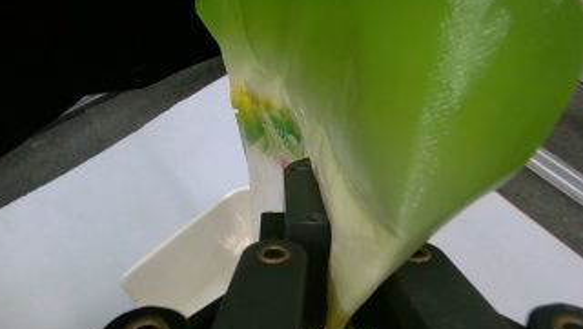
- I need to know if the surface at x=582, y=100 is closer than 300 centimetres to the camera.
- Yes
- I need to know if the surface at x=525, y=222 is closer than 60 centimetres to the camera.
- Yes
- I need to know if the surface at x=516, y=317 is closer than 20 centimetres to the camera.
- No
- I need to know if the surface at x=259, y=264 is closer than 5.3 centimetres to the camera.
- No
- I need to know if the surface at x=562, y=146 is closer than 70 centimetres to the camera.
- No
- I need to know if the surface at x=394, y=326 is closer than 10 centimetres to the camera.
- Yes
